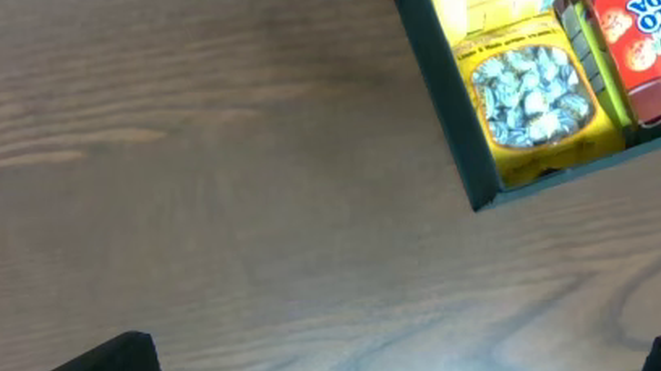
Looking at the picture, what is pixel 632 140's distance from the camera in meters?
0.346

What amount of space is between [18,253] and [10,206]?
3.6 cm

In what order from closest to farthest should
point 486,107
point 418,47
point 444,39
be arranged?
point 444,39 < point 486,107 < point 418,47

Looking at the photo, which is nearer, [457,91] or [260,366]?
[457,91]

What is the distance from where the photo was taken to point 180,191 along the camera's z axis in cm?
40.9

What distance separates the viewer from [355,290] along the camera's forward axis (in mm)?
384

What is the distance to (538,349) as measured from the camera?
364 mm

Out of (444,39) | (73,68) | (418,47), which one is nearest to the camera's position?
(444,39)

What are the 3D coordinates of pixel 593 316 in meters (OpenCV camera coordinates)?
(0.192, 0.096, 0.364)

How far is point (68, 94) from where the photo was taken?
16.96 inches

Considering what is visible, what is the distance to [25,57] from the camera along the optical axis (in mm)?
440

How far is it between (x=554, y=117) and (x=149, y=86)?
307 mm

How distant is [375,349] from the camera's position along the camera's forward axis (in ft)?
1.232

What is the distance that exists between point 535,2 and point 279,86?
200 mm

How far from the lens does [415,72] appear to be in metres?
0.408

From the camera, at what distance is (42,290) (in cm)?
40.6

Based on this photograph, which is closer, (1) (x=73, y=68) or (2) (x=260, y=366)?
(2) (x=260, y=366)

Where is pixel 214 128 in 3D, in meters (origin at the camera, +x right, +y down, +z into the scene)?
(-0.087, -0.043, 0.415)

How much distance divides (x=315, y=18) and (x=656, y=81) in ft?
0.838

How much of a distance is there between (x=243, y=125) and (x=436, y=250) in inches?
6.85

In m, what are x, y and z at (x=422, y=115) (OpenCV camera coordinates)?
(0.071, -0.054, 0.401)

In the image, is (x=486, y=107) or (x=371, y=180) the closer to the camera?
(x=486, y=107)

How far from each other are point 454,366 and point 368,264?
95mm
